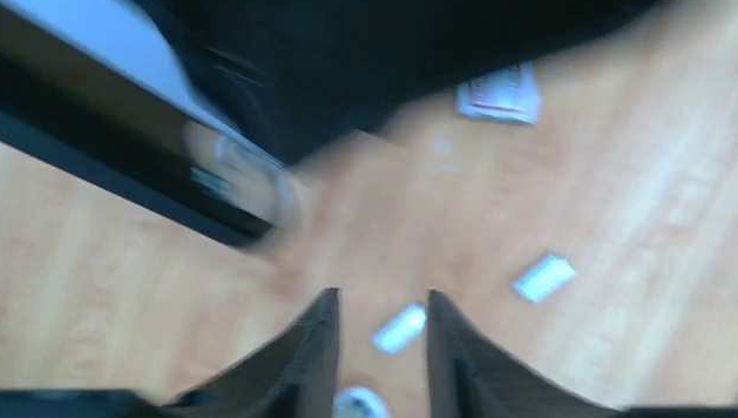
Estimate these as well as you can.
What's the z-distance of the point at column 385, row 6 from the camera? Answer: Roughly 7.6 cm.
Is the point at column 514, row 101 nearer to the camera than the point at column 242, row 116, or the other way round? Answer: The point at column 242, row 116.
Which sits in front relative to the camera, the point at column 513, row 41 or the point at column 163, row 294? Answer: The point at column 513, row 41.
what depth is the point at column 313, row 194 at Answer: Roughly 31.7 cm.
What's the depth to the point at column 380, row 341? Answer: Roughly 30.4 cm.
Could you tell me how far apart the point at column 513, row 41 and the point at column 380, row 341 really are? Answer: Roughly 25.3 cm.
